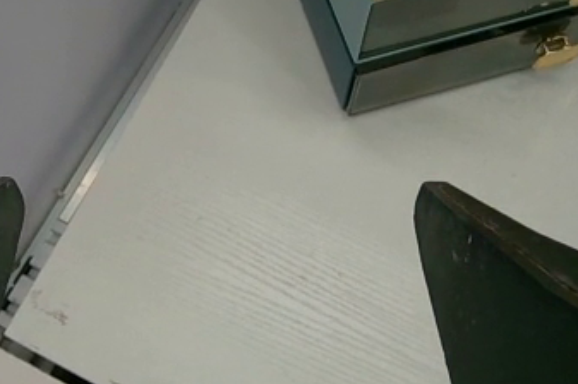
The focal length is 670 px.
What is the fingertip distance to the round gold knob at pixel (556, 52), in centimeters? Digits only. 43.3
